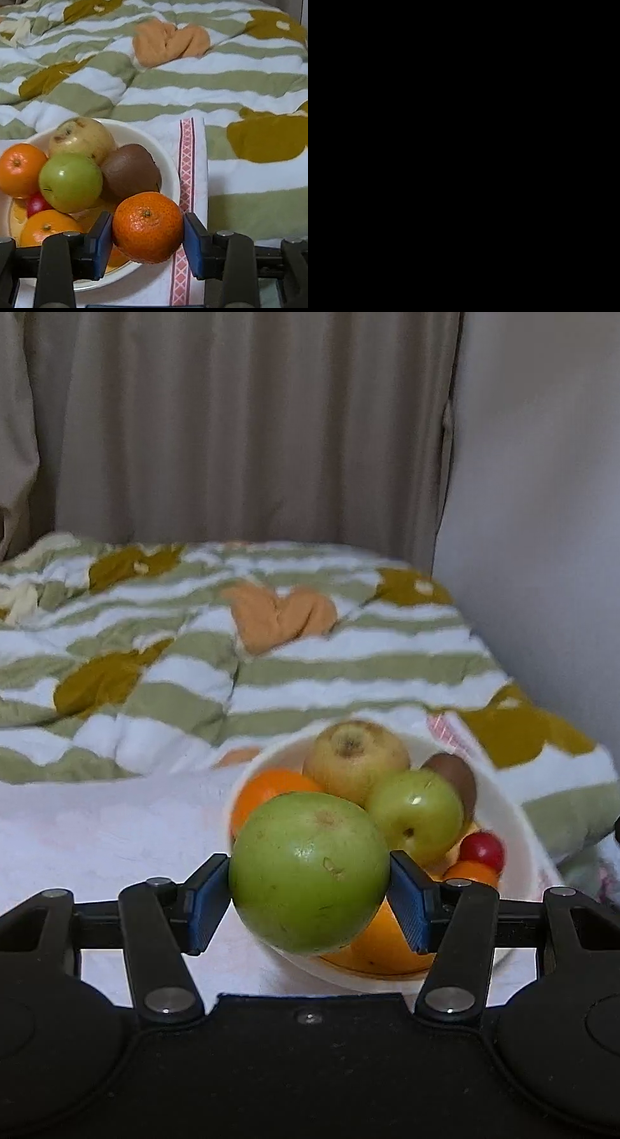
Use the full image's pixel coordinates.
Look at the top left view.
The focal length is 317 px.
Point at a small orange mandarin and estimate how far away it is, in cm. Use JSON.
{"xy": [147, 228], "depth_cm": 12.7}
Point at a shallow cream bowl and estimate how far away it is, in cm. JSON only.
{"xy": [175, 176], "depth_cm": 30.0}
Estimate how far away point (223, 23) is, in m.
0.896
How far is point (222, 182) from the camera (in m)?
0.478
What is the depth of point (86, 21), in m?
1.041
